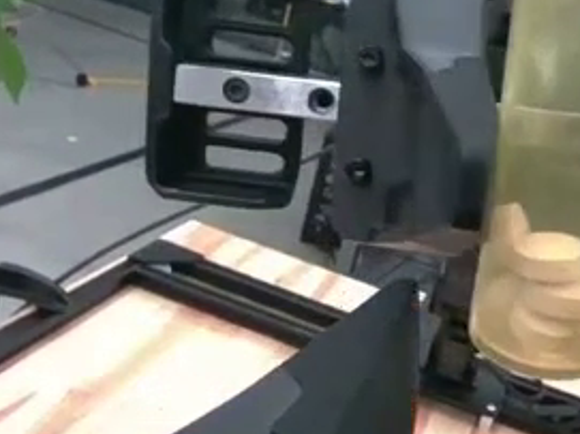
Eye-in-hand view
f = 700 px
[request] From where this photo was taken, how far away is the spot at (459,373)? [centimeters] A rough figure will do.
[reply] 73 centimeters
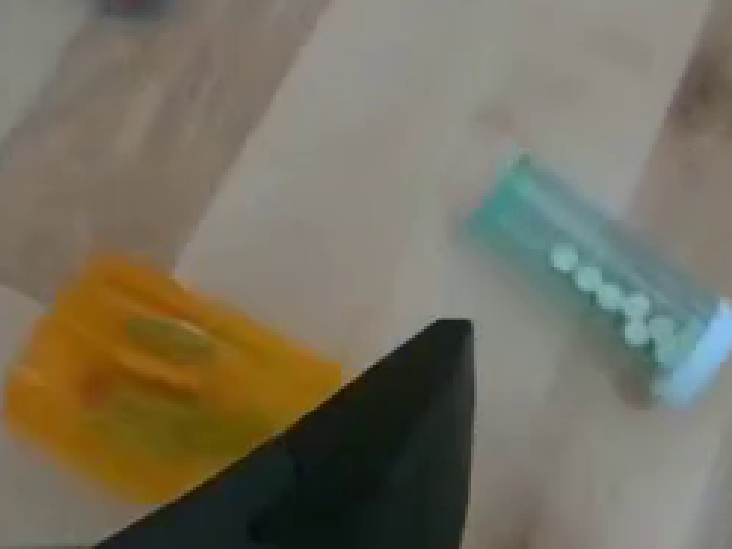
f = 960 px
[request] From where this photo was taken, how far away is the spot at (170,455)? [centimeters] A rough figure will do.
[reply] 20 centimeters
